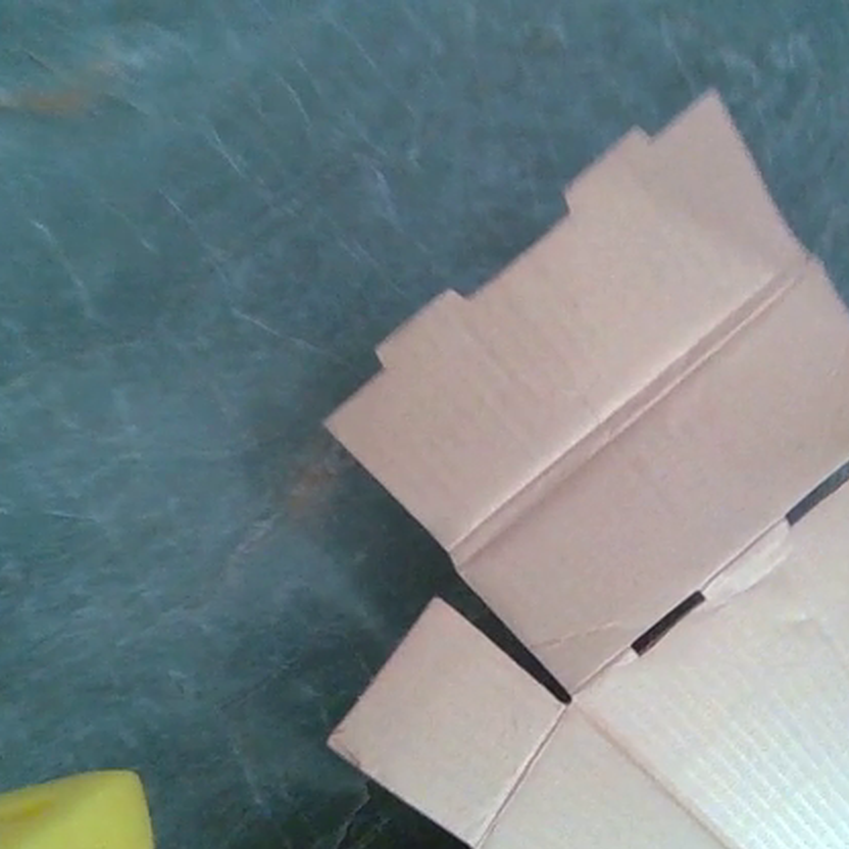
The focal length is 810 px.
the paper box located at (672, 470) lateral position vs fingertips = 0.03 m to the right
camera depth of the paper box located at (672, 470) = 0.17 m
